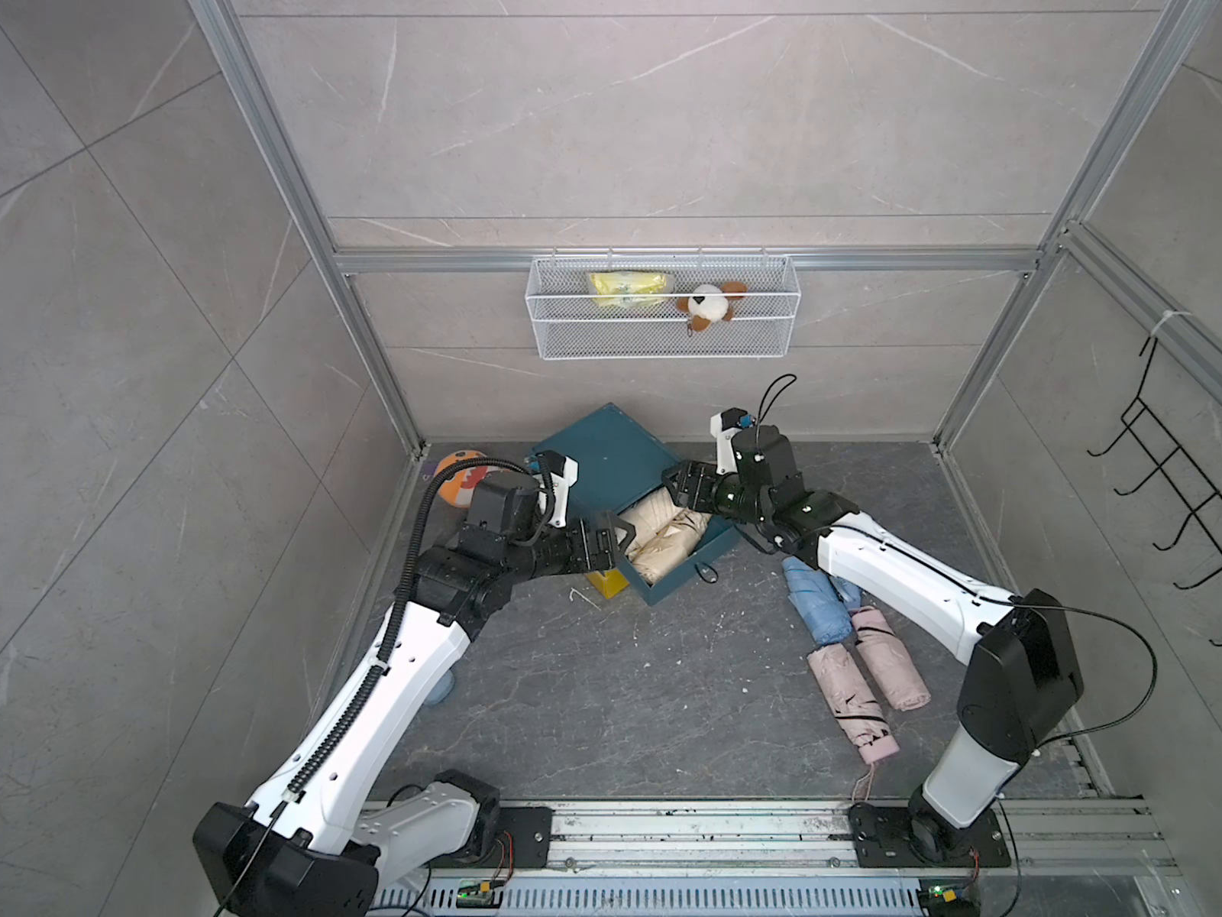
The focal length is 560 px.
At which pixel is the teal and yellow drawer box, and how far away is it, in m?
(618, 460), 0.894 m
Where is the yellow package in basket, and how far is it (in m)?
(609, 287), 0.854 m
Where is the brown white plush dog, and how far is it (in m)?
(709, 303), 0.870 m
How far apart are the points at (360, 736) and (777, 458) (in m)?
0.47
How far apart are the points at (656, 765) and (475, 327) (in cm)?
81.8
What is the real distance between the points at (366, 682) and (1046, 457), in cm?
107.8
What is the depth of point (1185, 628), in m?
0.72
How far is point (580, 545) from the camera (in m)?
0.63
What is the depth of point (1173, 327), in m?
0.70
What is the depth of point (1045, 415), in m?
0.97
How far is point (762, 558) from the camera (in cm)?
104.0
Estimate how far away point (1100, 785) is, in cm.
83.7
